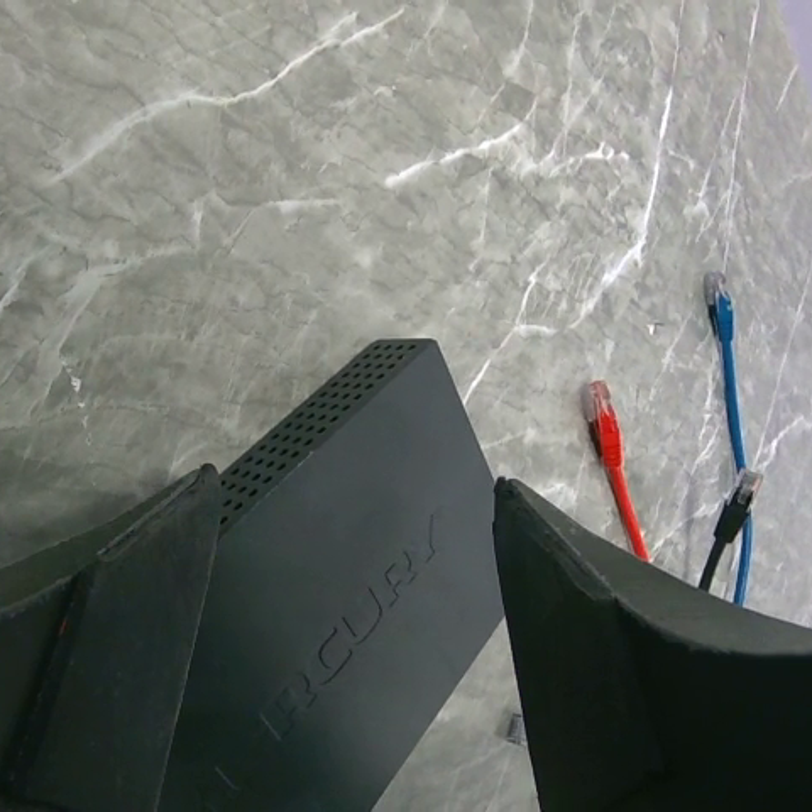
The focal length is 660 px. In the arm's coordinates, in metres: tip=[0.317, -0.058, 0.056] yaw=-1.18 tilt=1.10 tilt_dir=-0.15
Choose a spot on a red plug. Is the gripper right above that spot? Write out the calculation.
Red plug: pixel (599, 415)
Spot straight below the gripper: (303, 481)
Offset right in the image ≈ 0.183 m
Offset up in the image ≈ 0.016 m
Image right, in the arm's axes = (cos(yaw), sin(yaw)) = (cos(-1.18), sin(-1.18)) = (0.381, -0.925)
Image up, in the arm's axes = (-sin(yaw), cos(yaw)) = (0.925, 0.381)
Move = offset right × image right + offset up × image up = 0.183 × (0.381, -0.925) + 0.016 × (0.925, 0.381) = (0.085, -0.163) m
New position = tip + move = (0.317, -0.058) + (0.085, -0.163) = (0.402, -0.221) m
Length of the move = √(0.085² + (-0.163)²) = 0.184 m
Lined up (within 0.02 m)? 0.184 ≥ 0.02, so no
